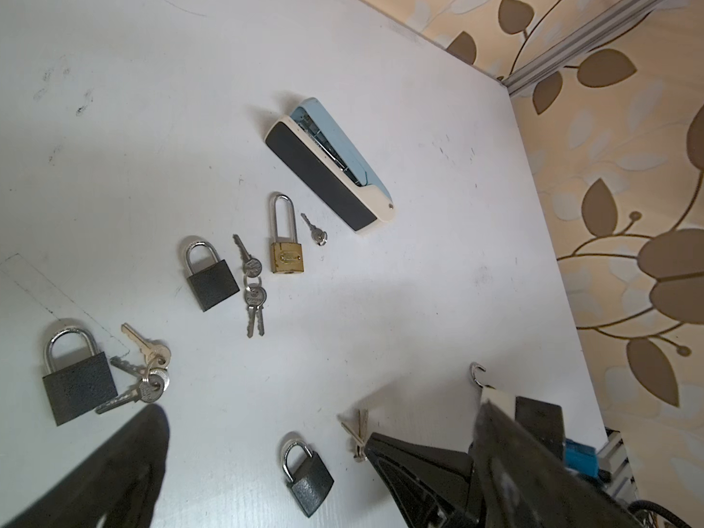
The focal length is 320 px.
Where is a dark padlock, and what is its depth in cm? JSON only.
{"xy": [79, 386], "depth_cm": 19.5}
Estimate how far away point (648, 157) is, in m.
0.604
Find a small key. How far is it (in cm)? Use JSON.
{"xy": [319, 236], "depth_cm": 33.4}
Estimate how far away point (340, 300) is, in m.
0.331
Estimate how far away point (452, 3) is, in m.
0.568
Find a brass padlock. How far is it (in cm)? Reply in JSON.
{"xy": [287, 258], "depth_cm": 29.6}
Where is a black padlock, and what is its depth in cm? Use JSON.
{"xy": [213, 284], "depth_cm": 25.5}
